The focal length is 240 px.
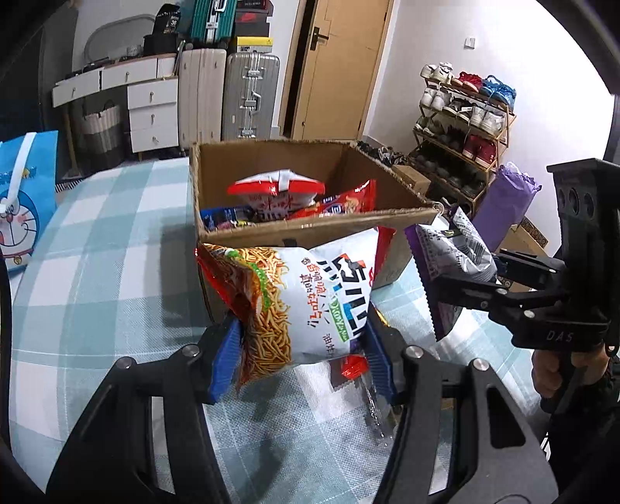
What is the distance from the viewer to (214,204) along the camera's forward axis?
0.29 meters

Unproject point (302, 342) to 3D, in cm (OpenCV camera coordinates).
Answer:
(-0.1, 4.1, 9.5)

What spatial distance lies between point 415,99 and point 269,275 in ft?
7.95

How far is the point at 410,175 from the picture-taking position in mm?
1534

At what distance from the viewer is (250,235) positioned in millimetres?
144

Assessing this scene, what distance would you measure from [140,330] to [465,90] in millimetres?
1991

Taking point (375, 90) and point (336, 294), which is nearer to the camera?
point (336, 294)

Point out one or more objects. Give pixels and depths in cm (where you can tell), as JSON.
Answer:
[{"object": "desk", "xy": [97, 240]}, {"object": "cardboard box", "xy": [310, 229], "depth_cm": 15.8}, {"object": "shoe rack", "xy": [462, 125], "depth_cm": 132.4}, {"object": "noodle snack bag", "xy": [302, 295], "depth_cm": 9.9}]

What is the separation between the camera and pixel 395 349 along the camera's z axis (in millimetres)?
77

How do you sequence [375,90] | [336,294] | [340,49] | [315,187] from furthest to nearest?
[375,90] > [340,49] > [315,187] > [336,294]

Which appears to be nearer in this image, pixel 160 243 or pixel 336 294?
pixel 336 294

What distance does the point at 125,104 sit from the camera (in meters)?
1.14

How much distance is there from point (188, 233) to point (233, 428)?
247 mm

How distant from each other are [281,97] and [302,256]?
236.4 cm

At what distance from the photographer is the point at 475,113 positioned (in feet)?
3.69

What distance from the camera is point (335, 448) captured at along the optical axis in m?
0.14

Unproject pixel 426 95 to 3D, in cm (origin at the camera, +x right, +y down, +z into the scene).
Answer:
(92.9, -113.1, 137.8)

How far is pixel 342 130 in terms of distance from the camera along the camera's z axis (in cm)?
235.5
